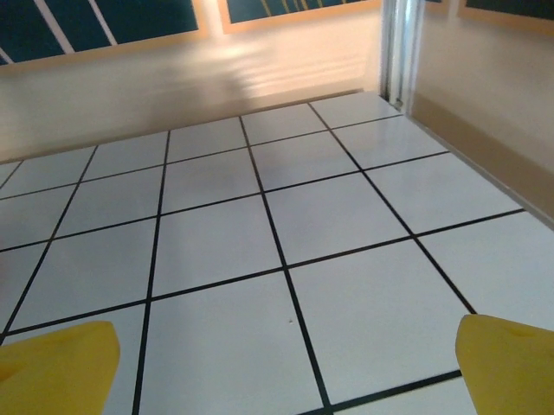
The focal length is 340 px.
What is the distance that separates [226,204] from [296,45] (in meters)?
0.282

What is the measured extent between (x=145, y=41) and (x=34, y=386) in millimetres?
464

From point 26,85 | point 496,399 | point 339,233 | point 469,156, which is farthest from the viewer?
point 26,85

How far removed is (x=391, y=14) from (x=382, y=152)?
0.233 metres

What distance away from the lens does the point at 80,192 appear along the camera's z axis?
0.371m

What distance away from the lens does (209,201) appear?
12.95 inches

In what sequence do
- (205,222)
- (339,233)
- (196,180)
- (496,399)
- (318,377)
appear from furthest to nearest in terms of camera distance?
(196,180)
(205,222)
(339,233)
(318,377)
(496,399)

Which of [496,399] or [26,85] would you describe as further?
[26,85]

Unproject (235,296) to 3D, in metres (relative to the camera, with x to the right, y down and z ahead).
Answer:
(-0.028, 0.059, 0.236)

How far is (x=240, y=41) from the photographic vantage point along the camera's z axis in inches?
18.03

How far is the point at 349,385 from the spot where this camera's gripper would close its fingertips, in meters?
0.111

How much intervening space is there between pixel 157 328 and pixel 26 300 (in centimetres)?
11.7

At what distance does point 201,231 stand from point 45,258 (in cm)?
13.6

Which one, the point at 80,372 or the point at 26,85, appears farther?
the point at 26,85

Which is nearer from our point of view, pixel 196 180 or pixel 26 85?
pixel 196 180

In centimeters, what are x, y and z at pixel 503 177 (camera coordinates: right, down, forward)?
(23.7, -3.5, 35.5)

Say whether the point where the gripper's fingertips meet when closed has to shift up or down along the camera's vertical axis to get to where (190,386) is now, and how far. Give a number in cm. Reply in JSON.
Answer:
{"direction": "down", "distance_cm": 6.4}

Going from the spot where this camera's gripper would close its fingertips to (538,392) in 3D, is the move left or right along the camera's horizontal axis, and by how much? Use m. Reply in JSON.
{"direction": "right", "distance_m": 0.048}

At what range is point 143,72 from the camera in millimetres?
454

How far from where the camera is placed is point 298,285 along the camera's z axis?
23.7cm

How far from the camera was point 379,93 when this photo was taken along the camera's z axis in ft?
1.746

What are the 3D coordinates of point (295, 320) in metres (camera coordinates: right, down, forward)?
(0.012, 0.069, 0.216)

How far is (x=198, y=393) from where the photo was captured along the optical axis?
0.611 feet

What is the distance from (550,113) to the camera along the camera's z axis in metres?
0.294

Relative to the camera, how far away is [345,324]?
0.209 metres

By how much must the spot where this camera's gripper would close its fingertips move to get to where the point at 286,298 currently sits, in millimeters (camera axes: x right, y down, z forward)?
(4, 24, 137)

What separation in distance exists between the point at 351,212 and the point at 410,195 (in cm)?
5.7
